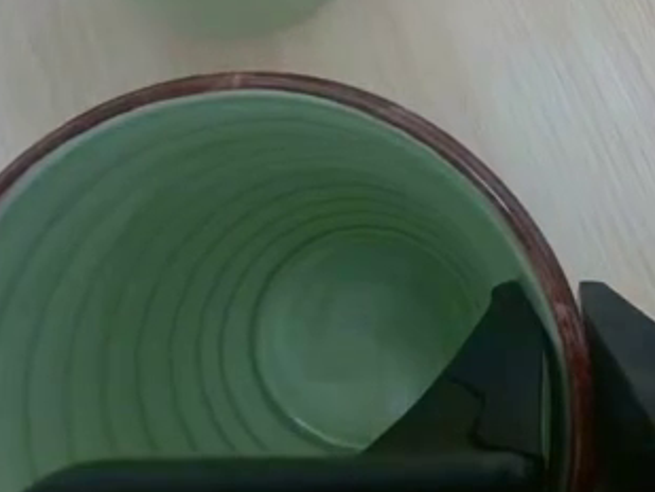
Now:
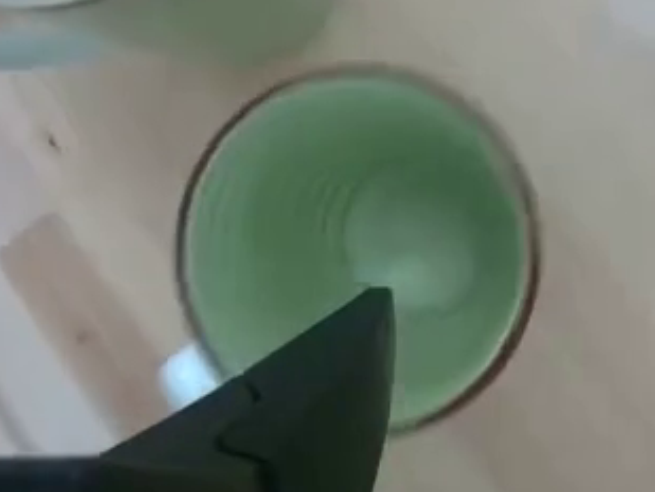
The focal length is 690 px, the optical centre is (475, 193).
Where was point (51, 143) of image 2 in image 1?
out of view
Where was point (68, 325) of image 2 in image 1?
out of view
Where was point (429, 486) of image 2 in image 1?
out of view
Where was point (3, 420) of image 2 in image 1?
out of view
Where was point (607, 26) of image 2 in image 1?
out of view
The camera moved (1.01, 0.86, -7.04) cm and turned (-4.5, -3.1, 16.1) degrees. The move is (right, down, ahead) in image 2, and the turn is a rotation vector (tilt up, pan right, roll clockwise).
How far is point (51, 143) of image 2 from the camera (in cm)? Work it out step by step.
Match in image 1: out of view, so can't triangulate
Depth ~ 33.0 cm
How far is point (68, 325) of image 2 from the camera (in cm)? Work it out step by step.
Match in image 1: out of view, so can't triangulate
Depth ~ 32.6 cm
